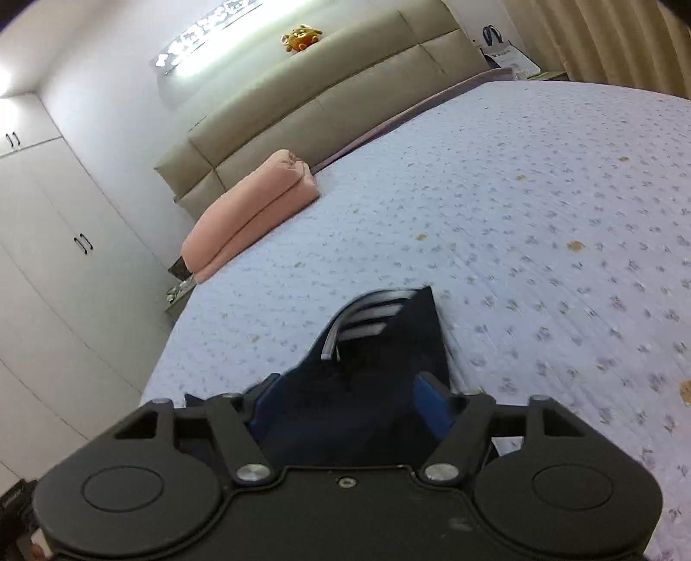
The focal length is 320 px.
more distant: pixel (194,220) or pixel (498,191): pixel (194,220)
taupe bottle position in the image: not visible
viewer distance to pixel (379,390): 293 millimetres
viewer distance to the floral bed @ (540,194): 415 millimetres
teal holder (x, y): not in this picture
